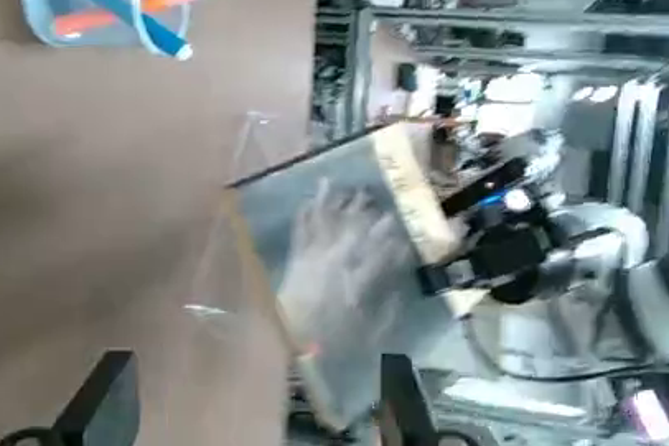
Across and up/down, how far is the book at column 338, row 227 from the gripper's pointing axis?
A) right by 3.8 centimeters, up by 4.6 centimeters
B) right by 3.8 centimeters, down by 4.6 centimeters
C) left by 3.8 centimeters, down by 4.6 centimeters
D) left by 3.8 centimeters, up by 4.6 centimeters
B
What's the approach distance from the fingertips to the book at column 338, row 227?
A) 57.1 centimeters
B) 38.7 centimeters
B
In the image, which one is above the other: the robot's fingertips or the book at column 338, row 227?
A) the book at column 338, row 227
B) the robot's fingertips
A
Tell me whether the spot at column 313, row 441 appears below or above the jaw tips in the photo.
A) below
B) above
A
